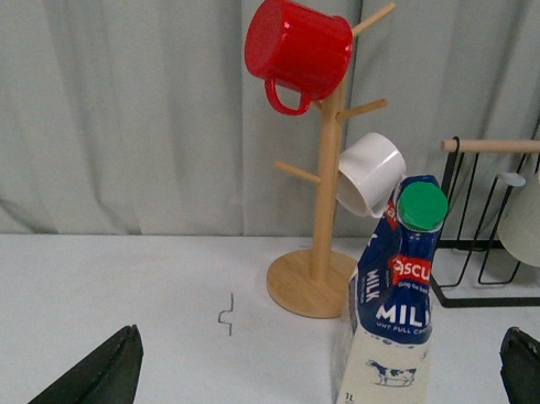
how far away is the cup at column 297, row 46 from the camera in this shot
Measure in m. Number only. 0.342
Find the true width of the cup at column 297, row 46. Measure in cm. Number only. 8.9
